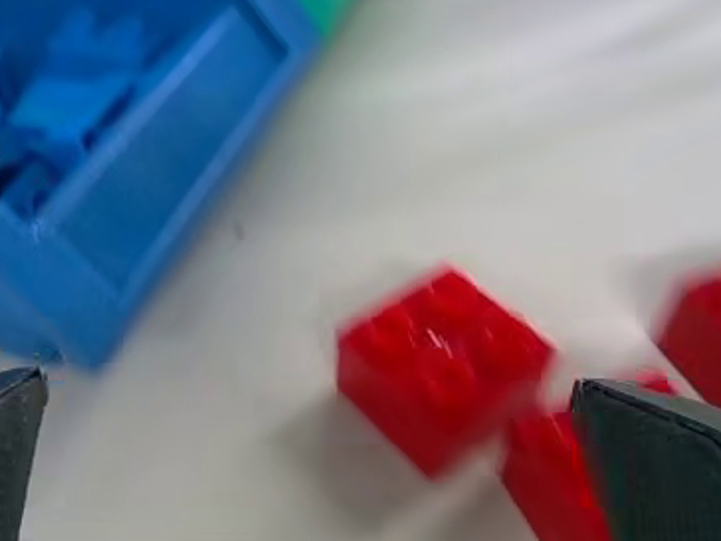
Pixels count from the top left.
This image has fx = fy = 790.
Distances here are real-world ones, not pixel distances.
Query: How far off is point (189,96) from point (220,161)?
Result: 1.7 cm
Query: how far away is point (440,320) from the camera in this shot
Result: 16.3 cm
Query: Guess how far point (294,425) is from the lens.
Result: 17.5 cm
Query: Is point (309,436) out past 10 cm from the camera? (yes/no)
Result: yes
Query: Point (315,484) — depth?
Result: 16.5 cm
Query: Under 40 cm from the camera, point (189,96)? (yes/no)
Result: yes
